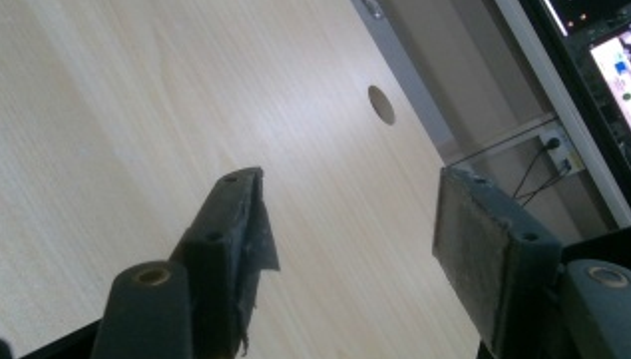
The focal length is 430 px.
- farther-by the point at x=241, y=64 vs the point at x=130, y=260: 4.8 inches
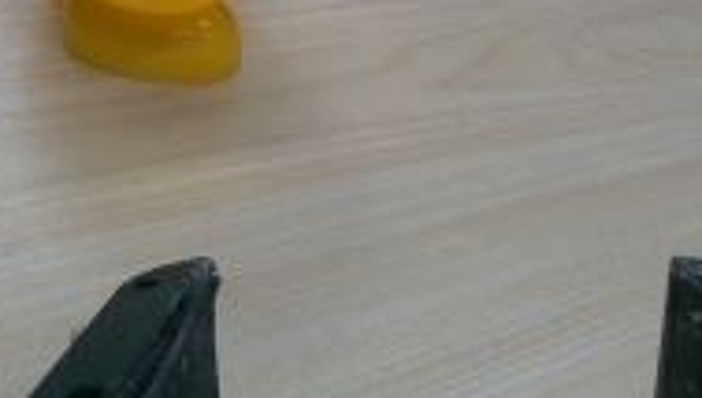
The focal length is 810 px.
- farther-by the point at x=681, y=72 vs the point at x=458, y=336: 4.9 inches
